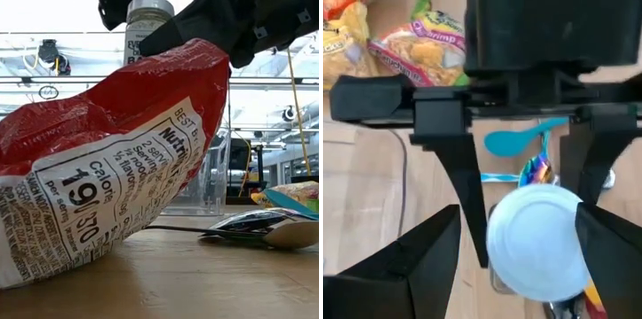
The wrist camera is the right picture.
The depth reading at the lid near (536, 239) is 105 mm.
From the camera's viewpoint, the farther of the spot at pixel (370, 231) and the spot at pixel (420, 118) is the spot at pixel (370, 231).
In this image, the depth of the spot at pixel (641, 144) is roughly 342 mm.
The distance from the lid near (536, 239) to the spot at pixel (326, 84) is 323 mm.
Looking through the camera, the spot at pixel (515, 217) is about 109 mm away.
